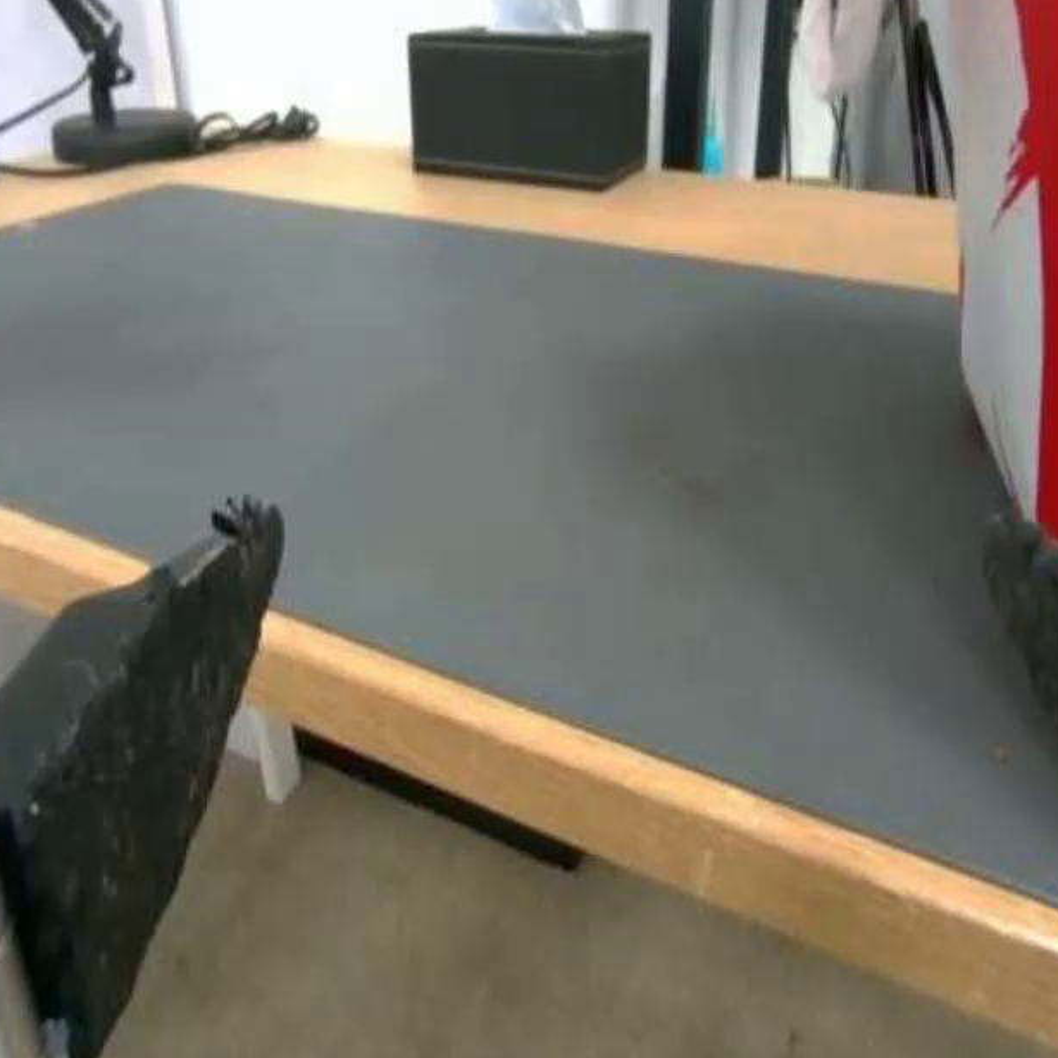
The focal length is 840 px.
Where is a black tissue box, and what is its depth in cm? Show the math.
Position in the image: (528, 83)
Opposite edges: (410, 108), (648, 110)
Apparent size = √((648 − 410)² + (110 − 108)²) = 238 px
Real size ≈ 22.7 cm
Distance = focal length × real size ÷ apparent size = 840 × 22.7 ÷ 238 = 80.1 cm
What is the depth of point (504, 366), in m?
0.44
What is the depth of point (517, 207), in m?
0.71
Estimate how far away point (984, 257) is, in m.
0.26
